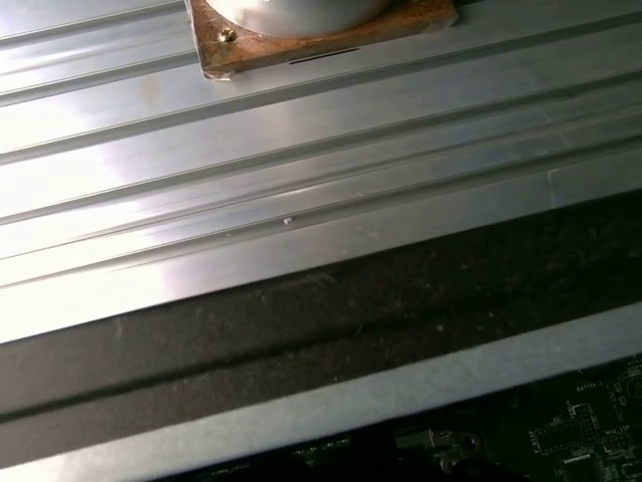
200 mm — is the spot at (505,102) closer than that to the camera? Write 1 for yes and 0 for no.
0
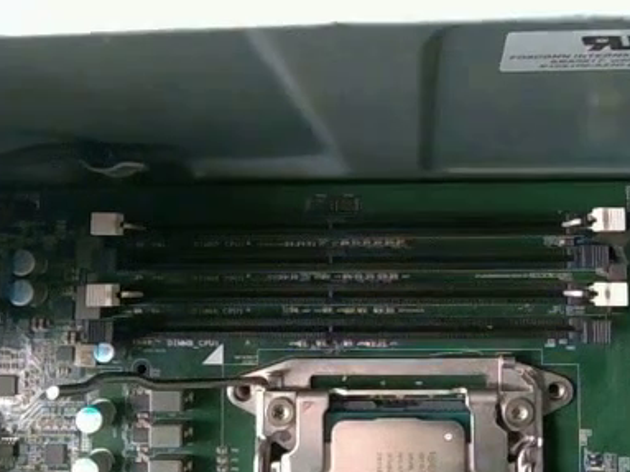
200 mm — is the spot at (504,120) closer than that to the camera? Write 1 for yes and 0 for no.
1
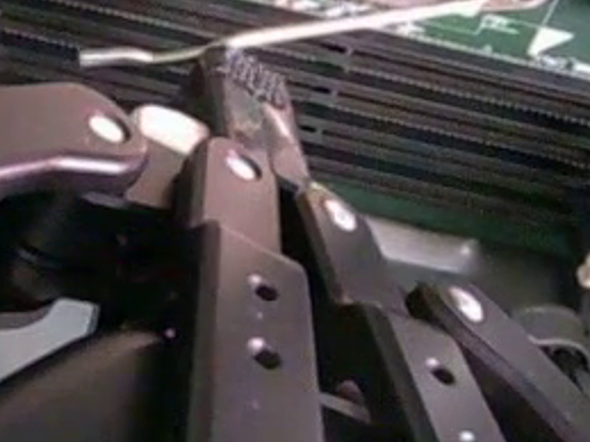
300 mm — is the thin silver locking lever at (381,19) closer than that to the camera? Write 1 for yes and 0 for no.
1
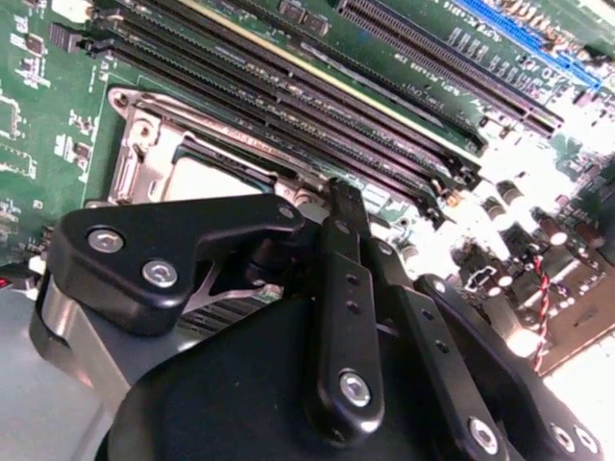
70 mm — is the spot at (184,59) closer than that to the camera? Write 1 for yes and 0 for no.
0
